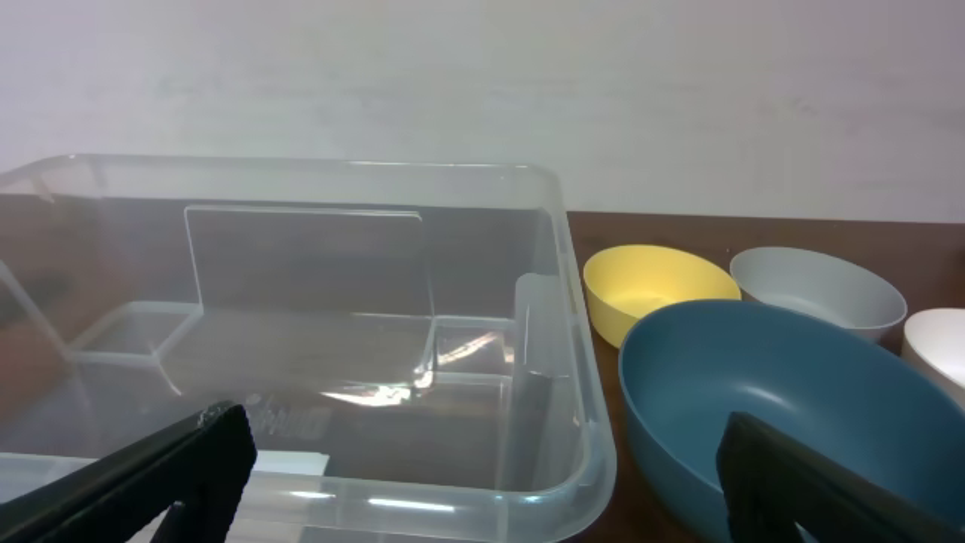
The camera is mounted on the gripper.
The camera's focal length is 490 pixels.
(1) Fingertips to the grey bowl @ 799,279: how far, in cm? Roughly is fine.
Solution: About 45 cm from the grey bowl @ 799,279.
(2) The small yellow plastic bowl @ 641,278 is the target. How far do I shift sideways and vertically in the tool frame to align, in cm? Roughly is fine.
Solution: Move the gripper 15 cm right and 12 cm down.
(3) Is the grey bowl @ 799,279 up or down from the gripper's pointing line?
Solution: In gripper coordinates, the vertical direction toward the grey bowl @ 799,279 is down.
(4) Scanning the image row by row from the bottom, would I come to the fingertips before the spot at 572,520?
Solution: No.
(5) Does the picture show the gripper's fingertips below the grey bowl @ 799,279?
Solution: Yes.
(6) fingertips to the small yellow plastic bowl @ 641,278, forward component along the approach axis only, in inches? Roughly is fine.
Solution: 13 in from the fingertips.
